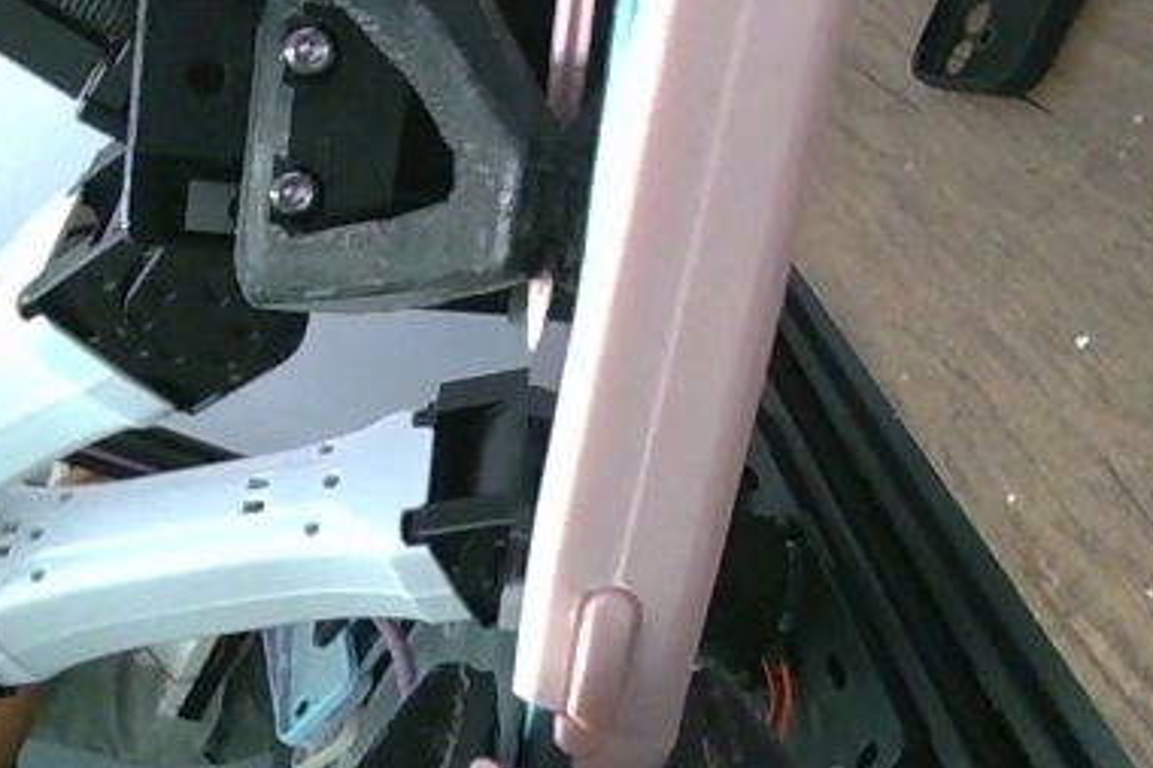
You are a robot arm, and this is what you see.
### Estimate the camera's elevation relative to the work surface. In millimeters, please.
Approximately 277 mm.

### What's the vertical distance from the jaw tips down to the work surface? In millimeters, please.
Approximately 231 mm.

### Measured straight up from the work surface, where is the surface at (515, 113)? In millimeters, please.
Approximately 245 mm.

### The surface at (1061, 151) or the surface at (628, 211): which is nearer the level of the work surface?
The surface at (1061, 151).

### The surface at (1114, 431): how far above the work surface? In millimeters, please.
Approximately 0 mm.

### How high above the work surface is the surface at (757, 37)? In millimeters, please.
Approximately 249 mm.

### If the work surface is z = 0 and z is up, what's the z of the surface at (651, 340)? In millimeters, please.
Approximately 247 mm.

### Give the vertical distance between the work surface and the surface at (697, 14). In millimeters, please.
Approximately 253 mm.

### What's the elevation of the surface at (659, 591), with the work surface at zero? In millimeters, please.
Approximately 240 mm.

